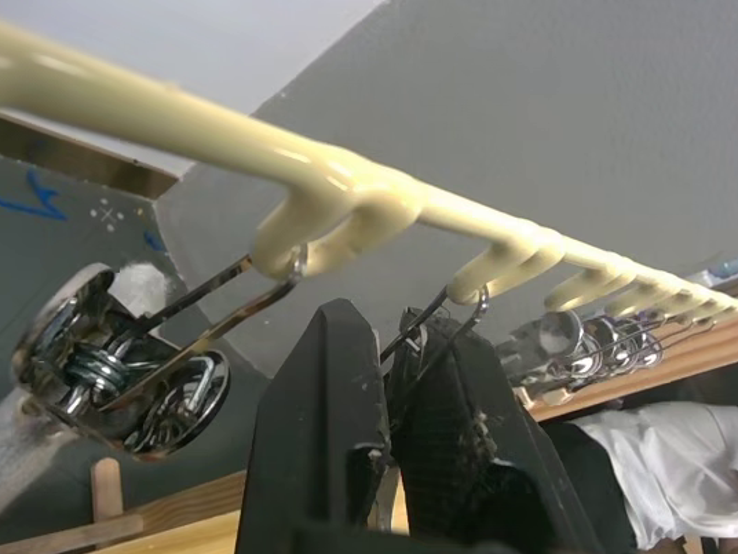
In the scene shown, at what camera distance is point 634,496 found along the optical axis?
3.120 feet

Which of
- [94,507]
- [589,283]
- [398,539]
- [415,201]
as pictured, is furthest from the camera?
[94,507]

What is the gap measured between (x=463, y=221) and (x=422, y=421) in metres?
0.029

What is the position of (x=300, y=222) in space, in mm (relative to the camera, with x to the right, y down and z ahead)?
(-9, -7, 71)

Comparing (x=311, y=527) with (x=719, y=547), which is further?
(x=719, y=547)

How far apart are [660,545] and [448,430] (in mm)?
1109

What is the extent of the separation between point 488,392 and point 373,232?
0.085ft

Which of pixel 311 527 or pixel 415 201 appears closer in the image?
pixel 311 527

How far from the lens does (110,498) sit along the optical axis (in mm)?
803

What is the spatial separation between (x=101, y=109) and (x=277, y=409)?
0.133ft

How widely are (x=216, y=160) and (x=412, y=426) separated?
46 mm

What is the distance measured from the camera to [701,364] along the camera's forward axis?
421mm

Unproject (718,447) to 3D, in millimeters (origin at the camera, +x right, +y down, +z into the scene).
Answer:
(608, 297, 956)

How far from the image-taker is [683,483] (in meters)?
0.957

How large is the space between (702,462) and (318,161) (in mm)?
1119

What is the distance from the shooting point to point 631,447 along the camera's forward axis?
96.5 cm

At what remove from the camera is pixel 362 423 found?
2.51 inches

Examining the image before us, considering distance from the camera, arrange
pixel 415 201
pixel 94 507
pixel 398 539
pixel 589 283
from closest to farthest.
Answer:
1. pixel 398 539
2. pixel 415 201
3. pixel 589 283
4. pixel 94 507

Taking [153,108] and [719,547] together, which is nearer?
[153,108]

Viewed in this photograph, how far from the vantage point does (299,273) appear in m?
0.079

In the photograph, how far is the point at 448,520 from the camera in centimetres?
6.5

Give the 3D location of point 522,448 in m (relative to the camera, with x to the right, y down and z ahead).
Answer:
(0.018, 0.020, 0.064)

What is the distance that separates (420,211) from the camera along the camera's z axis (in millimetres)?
74
